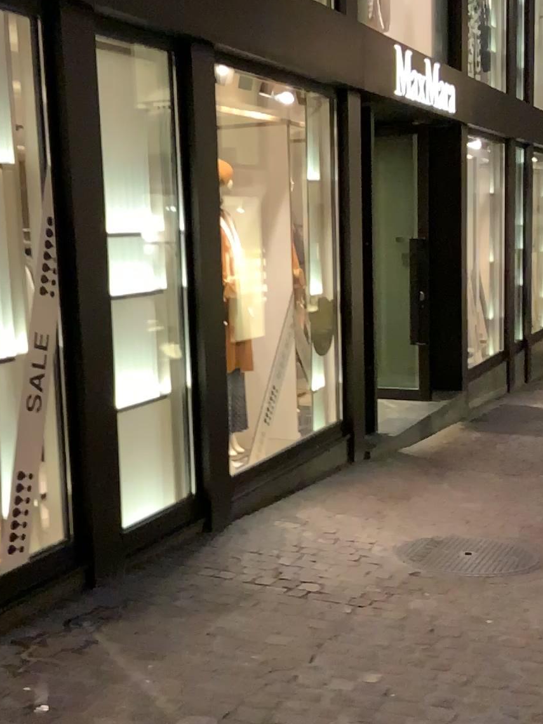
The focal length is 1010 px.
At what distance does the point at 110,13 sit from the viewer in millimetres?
4247

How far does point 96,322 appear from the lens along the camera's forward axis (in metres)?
4.41

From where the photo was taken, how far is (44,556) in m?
4.20

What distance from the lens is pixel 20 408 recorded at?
13.7 ft

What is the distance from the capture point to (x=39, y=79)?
422cm

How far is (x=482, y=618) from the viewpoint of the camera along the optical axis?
13.1 feet

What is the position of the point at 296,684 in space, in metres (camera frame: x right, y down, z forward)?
(0.09, 1.07, 3.37)

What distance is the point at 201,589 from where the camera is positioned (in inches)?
173

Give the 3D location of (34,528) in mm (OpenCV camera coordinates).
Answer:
(-963, 675, 4162)

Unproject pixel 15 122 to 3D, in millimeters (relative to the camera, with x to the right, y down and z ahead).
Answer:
(-1079, -1010, 4310)

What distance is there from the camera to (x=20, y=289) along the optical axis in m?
4.23

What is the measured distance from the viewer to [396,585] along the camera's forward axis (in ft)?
14.6
